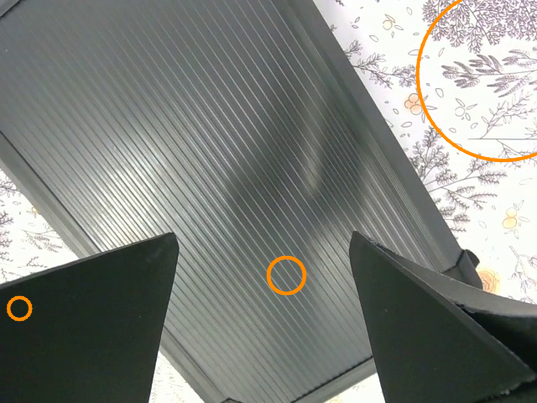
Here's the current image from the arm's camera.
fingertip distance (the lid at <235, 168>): 6.0 cm.
